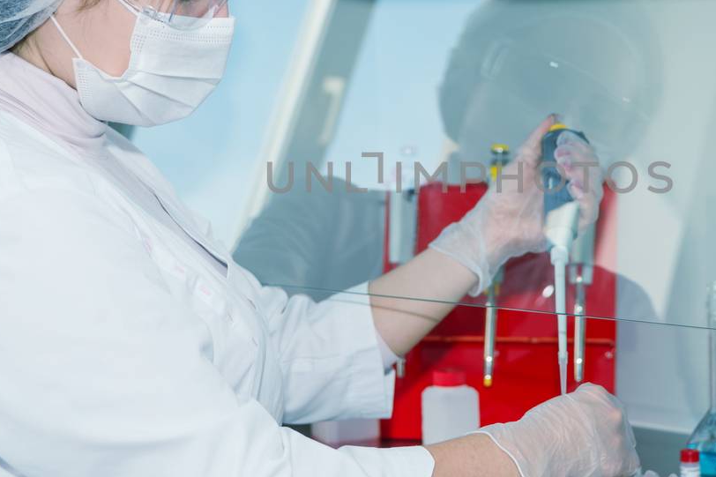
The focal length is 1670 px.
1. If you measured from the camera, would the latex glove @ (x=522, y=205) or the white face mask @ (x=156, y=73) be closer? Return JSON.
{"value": "white face mask"}
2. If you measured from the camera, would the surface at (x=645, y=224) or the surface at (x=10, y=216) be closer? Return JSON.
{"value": "surface at (x=10, y=216)"}
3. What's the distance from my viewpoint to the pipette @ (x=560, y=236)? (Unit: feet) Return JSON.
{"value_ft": 5.3}
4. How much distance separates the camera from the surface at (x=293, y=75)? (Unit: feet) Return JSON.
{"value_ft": 5.9}
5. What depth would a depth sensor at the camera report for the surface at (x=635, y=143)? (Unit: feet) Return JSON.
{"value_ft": 5.5}
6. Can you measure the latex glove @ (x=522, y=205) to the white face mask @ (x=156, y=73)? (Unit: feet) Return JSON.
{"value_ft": 1.5}
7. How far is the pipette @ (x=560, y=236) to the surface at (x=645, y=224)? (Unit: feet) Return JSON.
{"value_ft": 0.3}
